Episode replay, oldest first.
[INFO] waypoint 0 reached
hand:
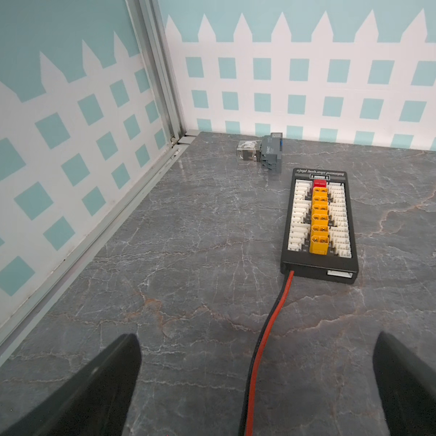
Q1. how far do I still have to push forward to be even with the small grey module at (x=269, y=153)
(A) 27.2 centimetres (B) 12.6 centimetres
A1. A

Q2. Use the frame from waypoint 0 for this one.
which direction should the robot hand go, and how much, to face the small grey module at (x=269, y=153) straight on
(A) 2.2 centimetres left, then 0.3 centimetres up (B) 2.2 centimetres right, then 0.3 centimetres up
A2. B

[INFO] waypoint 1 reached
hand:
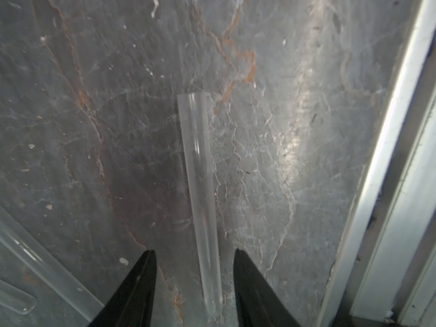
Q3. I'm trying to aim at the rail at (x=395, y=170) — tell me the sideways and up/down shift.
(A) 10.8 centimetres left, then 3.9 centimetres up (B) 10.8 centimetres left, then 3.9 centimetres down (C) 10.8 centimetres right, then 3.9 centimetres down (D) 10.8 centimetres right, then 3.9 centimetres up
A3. D

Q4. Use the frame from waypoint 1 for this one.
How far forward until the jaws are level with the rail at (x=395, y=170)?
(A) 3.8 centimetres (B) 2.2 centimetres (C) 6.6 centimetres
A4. B

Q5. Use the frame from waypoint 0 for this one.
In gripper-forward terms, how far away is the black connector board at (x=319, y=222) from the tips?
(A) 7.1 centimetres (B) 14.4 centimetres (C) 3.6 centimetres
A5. B

